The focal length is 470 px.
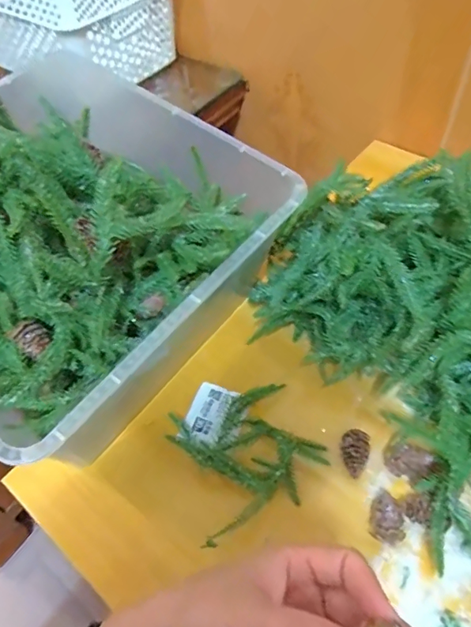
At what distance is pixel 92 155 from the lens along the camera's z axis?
1.308ft

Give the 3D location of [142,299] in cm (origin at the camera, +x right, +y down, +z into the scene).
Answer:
(-7.4, -1.1, 37.6)

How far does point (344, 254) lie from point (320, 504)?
198mm

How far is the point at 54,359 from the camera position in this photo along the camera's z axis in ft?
1.065

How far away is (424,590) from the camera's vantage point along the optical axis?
32.3cm

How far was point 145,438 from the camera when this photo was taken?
0.407 meters

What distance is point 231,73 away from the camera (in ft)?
2.368

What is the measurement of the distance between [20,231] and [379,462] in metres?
0.317

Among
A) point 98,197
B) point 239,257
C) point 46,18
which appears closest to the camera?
point 98,197

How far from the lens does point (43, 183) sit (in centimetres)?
34.6

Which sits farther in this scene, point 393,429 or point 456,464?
point 393,429

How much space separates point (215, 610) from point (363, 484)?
0.575ft

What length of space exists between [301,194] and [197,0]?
20.52 inches

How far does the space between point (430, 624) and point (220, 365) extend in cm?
26.0

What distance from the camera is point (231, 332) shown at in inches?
18.72

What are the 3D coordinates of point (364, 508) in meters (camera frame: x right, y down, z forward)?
(0.098, 0.148, 0.360)

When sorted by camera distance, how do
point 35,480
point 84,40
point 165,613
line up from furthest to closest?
point 84,40
point 35,480
point 165,613

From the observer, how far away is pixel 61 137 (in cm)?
42.6

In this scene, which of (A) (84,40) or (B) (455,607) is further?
(A) (84,40)

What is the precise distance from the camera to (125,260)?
1.142ft

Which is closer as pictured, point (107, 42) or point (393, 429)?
point (393, 429)

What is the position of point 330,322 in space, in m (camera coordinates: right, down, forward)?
(0.083, 0.008, 0.409)

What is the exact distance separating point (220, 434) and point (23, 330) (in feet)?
0.557
